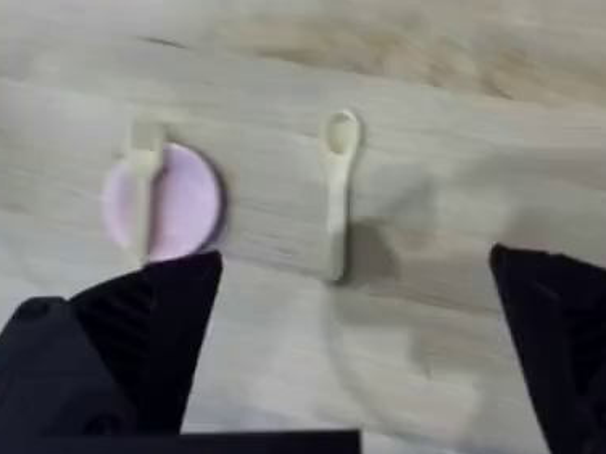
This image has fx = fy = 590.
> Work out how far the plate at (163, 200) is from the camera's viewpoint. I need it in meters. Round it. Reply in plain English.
The plate at (163, 200) sits 0.40 meters from the camera.
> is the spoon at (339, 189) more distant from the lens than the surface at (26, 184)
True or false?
false
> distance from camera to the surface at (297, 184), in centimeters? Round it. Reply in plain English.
Measured from the camera, the surface at (297, 184) is 39 centimeters away.
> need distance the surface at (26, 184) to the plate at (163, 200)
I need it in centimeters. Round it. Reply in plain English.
The estimated distance from the plate at (163, 200) to the surface at (26, 184) is 11 centimeters.
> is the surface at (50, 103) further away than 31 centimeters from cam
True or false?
true
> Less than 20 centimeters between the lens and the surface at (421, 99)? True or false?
false
